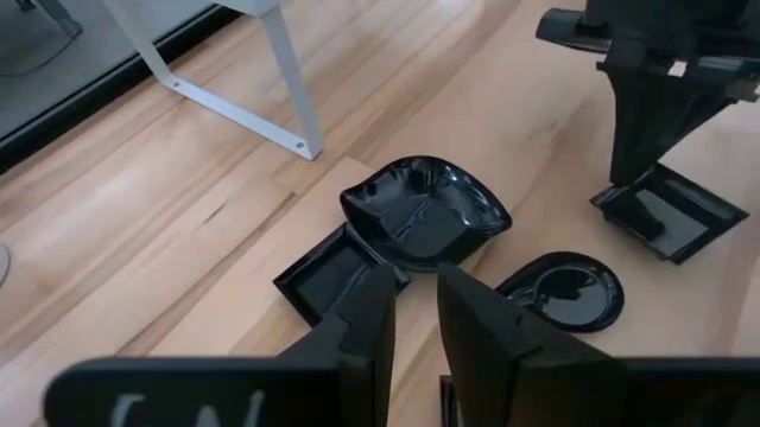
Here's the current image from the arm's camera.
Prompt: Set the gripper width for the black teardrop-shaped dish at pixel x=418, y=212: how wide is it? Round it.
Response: 8 cm.

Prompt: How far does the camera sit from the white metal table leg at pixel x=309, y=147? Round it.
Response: 31 cm.

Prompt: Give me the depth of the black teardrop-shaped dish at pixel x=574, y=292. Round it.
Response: 23 cm.

